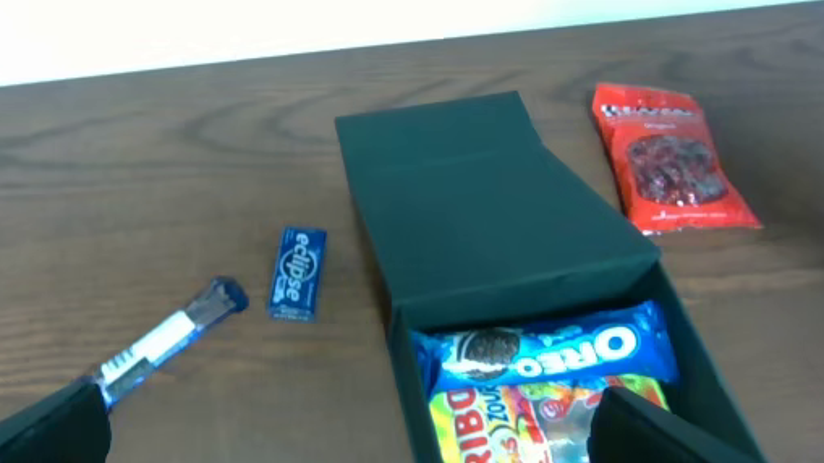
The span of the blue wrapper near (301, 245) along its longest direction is 7.8 centimetres.
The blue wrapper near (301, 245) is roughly 3.8 centimetres across.
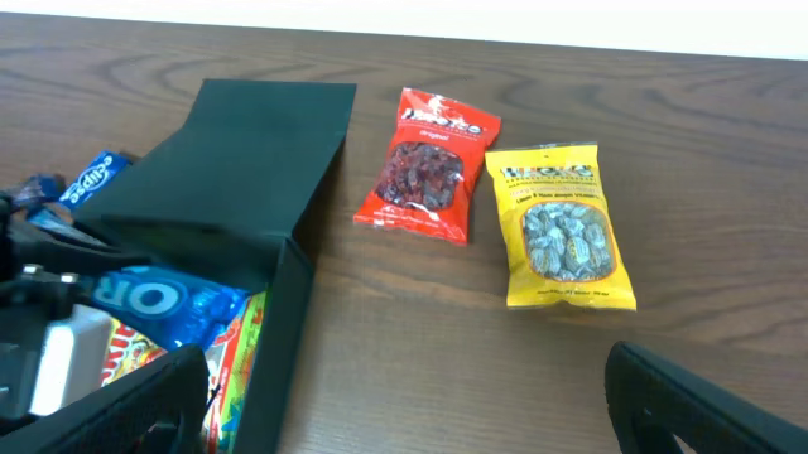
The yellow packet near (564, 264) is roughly 9.4 centimetres across.
